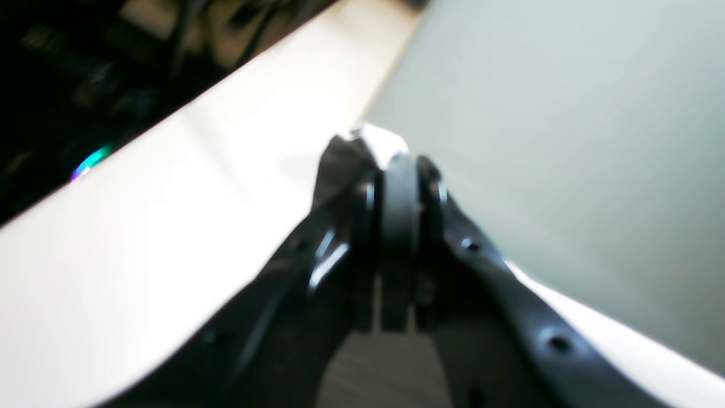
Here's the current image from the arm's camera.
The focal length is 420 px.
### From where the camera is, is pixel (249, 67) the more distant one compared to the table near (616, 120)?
Yes.

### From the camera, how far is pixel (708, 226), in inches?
Approximately 21 inches.

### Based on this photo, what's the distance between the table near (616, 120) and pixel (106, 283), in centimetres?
Approximately 58 centimetres.

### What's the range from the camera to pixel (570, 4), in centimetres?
Approximately 45 centimetres.

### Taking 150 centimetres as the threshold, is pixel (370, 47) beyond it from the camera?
No.

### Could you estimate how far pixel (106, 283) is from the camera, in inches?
Approximately 15 inches.

